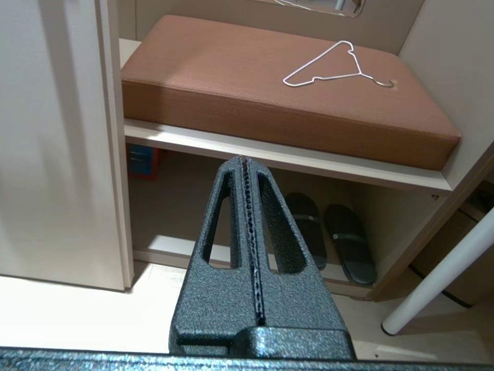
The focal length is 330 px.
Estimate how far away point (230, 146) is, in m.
0.66
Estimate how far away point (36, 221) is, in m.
0.70
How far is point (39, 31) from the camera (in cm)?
44.2
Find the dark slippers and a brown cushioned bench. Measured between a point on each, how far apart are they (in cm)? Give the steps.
Dark slippers: at (350, 242), depth ≈ 93.8 cm
Brown cushioned bench: at (271, 97), depth ≈ 64.0 cm
Offset in the image plane ≈ 43.4 cm
Depth offset = 93.8 - 64.0 = 29.8 cm
Distance = sqrt(offset in the image plane^2 + depth offset^2) = sqrt(43.4^2 + 29.8^2) = 52.6 cm
